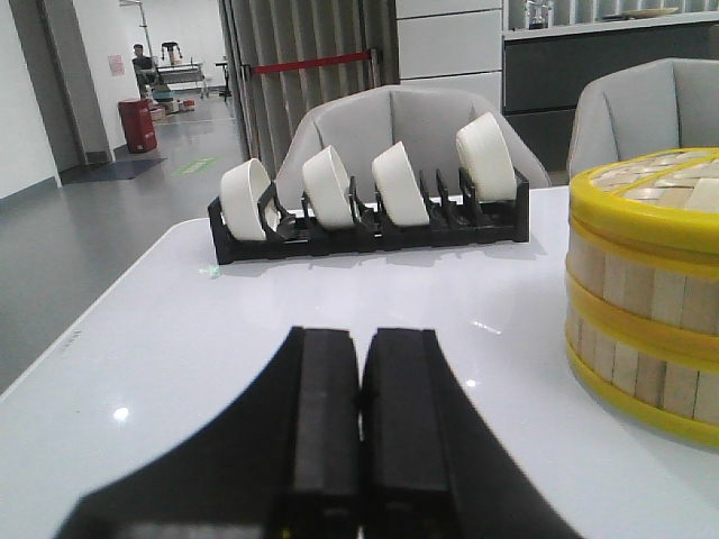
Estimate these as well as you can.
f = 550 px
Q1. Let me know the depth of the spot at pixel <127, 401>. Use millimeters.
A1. about 454 millimeters

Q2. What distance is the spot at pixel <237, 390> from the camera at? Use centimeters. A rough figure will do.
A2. about 46 centimeters

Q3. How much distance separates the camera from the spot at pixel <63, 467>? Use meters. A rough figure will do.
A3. about 0.39 meters

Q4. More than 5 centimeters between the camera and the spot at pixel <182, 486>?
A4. yes

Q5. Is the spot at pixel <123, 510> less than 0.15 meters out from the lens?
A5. yes

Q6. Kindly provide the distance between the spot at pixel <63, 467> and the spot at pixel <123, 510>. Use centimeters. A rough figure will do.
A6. about 39 centimeters

